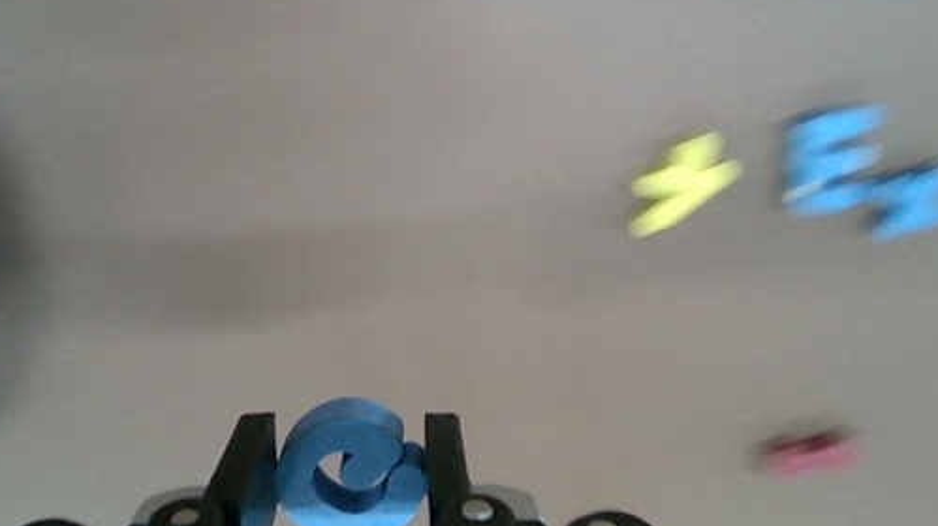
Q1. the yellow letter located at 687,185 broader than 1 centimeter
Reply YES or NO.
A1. YES

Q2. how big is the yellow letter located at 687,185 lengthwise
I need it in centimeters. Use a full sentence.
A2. In real life, the yellow letter located at 687,185 is about 3.8 centimeters long.

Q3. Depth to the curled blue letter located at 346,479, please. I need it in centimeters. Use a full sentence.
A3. Relative to the camera, the curled blue letter located at 346,479 sits at a depth of 15.0 centimeters.

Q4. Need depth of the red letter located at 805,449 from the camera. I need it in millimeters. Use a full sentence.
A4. The estimated depth of the red letter located at 805,449 from the camera is 305 millimeters.

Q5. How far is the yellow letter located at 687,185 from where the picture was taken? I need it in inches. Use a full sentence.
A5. The camera sees the yellow letter located at 687,185 at a depth of 10.0 inches.

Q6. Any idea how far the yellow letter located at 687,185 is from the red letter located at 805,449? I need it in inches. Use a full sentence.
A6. A straight line from the yellow letter located at 687,185 to the red letter located at 805,449 would be 5.6 inches long.

